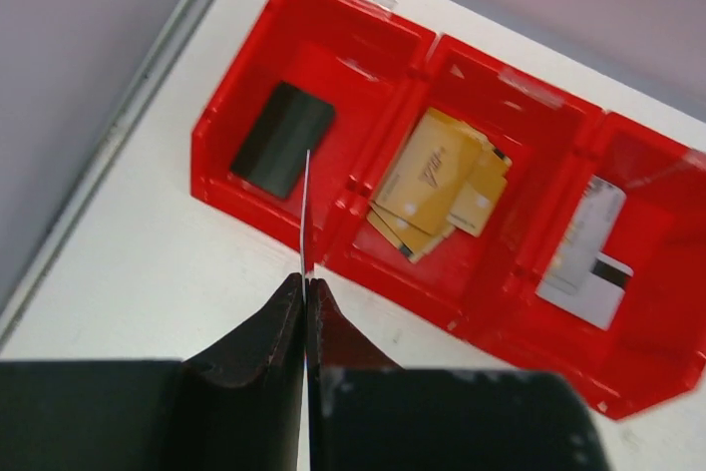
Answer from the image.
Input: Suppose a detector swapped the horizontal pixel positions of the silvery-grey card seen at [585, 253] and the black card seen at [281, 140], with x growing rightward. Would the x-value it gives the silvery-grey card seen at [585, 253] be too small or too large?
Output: too small
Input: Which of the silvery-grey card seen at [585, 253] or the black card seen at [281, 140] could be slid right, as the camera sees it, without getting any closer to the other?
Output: the silvery-grey card
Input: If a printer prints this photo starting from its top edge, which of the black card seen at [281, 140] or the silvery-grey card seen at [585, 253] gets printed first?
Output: the black card
